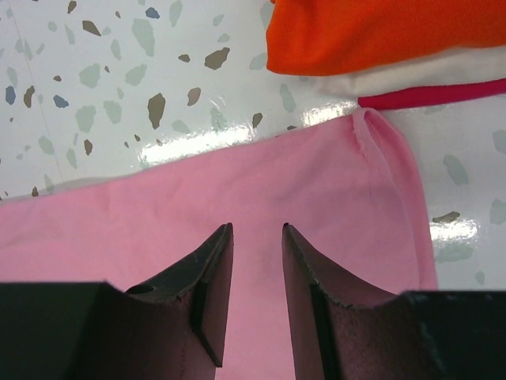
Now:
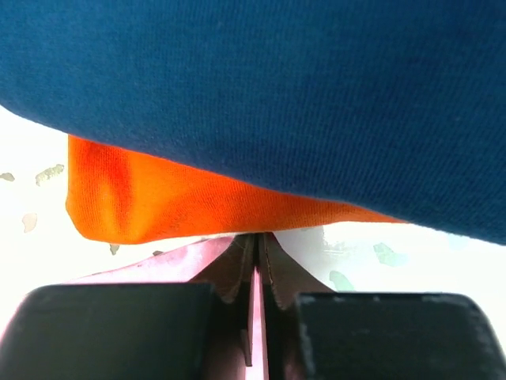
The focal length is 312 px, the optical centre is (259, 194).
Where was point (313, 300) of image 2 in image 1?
on the gripper
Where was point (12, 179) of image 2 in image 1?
[187, 60]
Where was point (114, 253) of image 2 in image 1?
[255, 126]
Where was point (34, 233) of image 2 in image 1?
[195, 106]
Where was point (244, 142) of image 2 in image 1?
out of view
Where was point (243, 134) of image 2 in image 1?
out of view
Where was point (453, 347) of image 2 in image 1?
on the gripper
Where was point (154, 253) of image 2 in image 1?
[288, 128]
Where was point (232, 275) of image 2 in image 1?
on the gripper
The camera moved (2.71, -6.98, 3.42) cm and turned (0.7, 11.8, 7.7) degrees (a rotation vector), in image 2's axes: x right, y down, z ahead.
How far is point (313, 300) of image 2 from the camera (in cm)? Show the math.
In image 1: it moves with the camera, so can't triangulate
Depth by eye ≈ 3.3 cm
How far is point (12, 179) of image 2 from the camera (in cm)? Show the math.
In image 1: (187, 60)
Lens distortion: small
Corrected for the turn = (187, 60) rotated by (-0.7, -11.8, -7.7) degrees = (97, 70)
Parallax in y = 70 - 179 = -109 px
Pixels from centre = 70 - 194 = -124 px
Depth = (focal length * move down - pixels from centre * move ahead) / parallax = (312 * (-6.98) - (-124) * 3.42) / (-109) = (-2177.76 - (-424.08)) / (-109) = -1753.68 / (-109) = 16.1 cm
